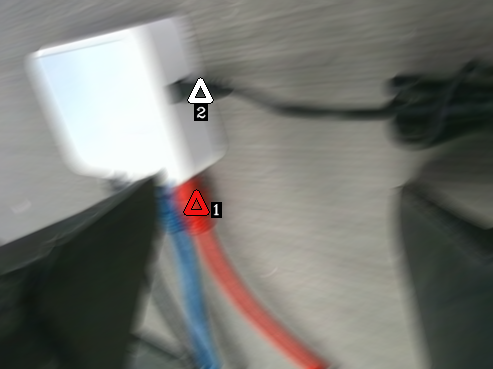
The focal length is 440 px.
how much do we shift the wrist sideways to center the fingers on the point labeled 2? left 0.029 metres
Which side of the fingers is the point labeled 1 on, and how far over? left 0.038 metres
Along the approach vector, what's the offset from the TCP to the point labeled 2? approximately 0.043 metres
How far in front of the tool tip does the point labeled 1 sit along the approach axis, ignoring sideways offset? approximately 0.031 metres
